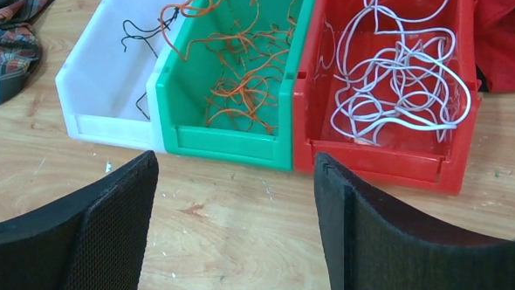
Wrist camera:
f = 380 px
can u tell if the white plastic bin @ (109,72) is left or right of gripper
Left.

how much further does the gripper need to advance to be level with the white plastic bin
9 in.

